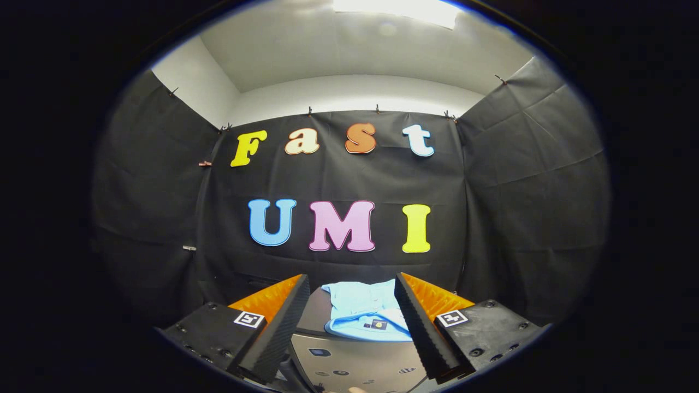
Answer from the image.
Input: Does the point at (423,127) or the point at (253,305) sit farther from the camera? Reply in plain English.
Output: Of the point at (423,127) and the point at (253,305), the one sitting further away is the point at (423,127).
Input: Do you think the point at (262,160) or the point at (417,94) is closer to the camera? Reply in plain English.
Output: Comparing how far the point at (262,160) and the point at (417,94) are from the camera, the nearer is the point at (262,160).
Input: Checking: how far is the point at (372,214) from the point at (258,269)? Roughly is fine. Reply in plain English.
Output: The straight-line distance between the point at (372,214) and the point at (258,269) is 30 inches.
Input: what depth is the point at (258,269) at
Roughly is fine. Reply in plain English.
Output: Relative to the camera, the point at (258,269) sits at a depth of 34 inches.
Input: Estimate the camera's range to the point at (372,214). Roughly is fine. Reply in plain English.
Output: The distance from the camera to the point at (372,214) comes out to 37 inches.
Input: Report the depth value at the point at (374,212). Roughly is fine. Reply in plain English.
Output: The point at (374,212) lies at roughly 37 inches from the camera.
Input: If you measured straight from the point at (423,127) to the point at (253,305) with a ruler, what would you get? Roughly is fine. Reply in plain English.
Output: Measured point to point, the point at (423,127) and the point at (253,305) are 52 inches apart.
